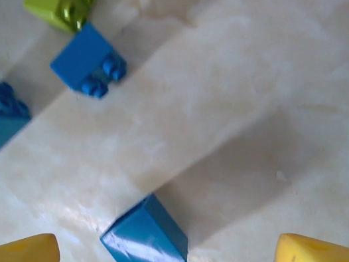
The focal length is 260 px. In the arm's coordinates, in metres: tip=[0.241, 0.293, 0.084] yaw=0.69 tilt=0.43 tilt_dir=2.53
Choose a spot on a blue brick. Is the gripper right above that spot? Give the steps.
Blue brick: pixel (145, 250)
Going straight down, the gripper lands at: (181, 199)
Offset right in the picture ≈ -0.018 m
Offset up in the picture ≈ -0.020 m
Picture right, in the arm's axes = (cos(yaw), sin(yaw)) = (cos(0.69), sin(0.69)) = (0.771, 0.637)
Picture up, in the arm's axes = (-sin(yaw), cos(yaw)) = (-0.637, 0.771)
Move = offset right × picture right + offset up × picture up = -0.018 × (0.771, 0.637) + (-0.020) × (-0.637, 0.771) = (-0.001, -0.027) m
New position = tip + move = (0.241, 0.293) + (-0.001, -0.027) = (0.240, 0.266) m
Length of the move = √((-0.001)² + (-0.027)²) = 0.027 m
Lined up (within 0.02 m)? 0.027 ≥ 0.02, so no
